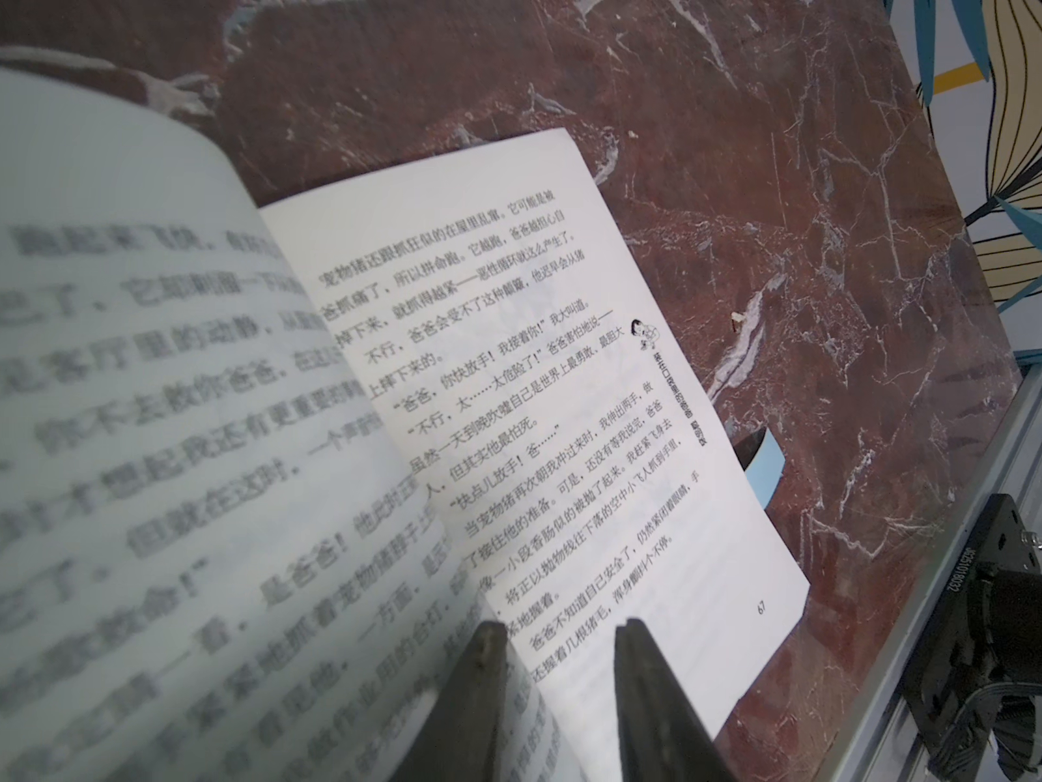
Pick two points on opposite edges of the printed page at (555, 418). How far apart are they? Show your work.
Actual size ≈ 23.4 cm
Edge pixels: (409, 164), (727, 714)
Apparent size = √((727 − 409)² + (714 − 164)²) = 635 px
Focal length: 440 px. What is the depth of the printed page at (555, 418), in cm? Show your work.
Depth = focal length × actual size / apparent size = 440 × 23.4 / 635 = 16.2 cm
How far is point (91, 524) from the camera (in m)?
0.069
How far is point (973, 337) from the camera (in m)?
0.382
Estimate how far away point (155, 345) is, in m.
0.076
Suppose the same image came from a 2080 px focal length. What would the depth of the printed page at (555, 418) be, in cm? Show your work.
Depth = focal length × actual size / apparent size = 2080 × 23.4 / 635 = 76.6 cm
